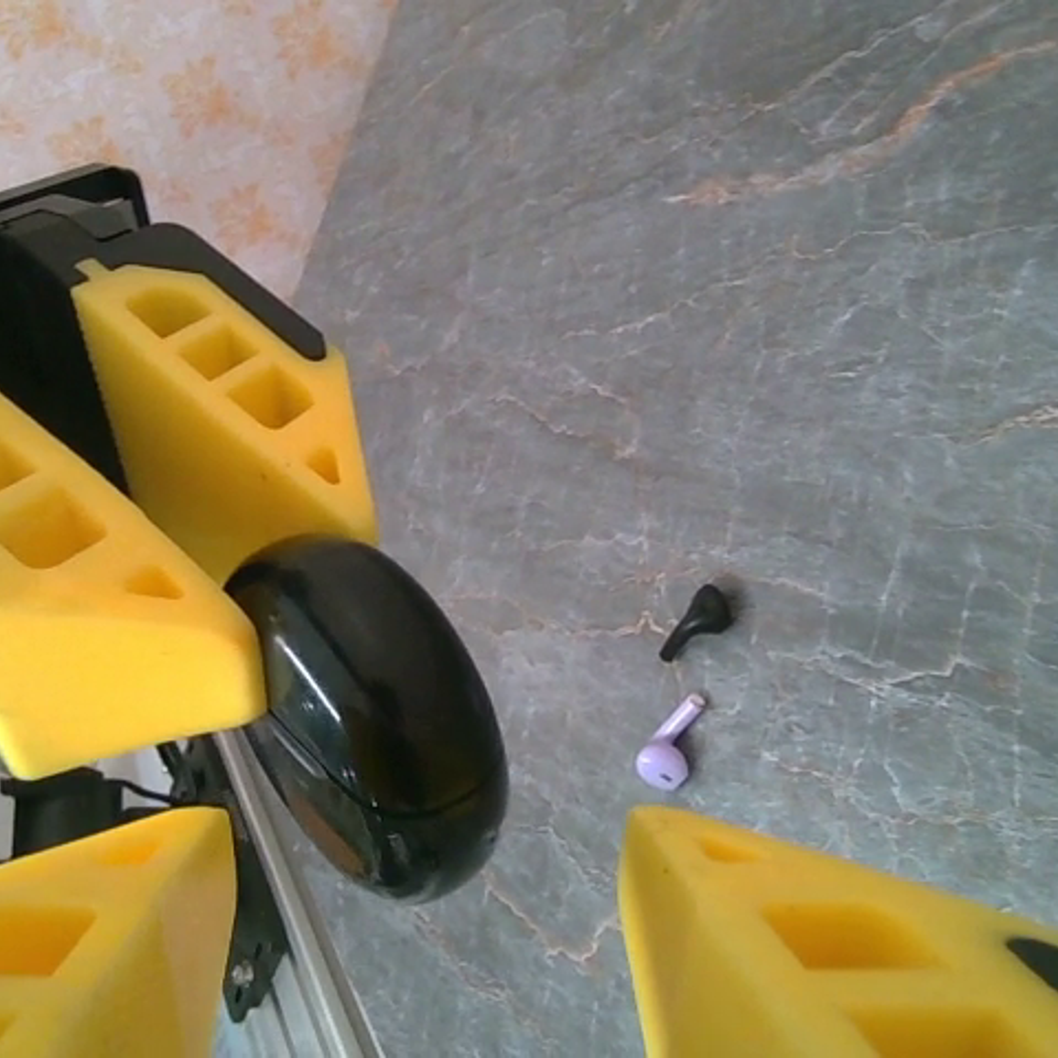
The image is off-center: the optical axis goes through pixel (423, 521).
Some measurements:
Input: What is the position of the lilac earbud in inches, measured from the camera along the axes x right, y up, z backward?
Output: (3.1, -3.1, -11.0)
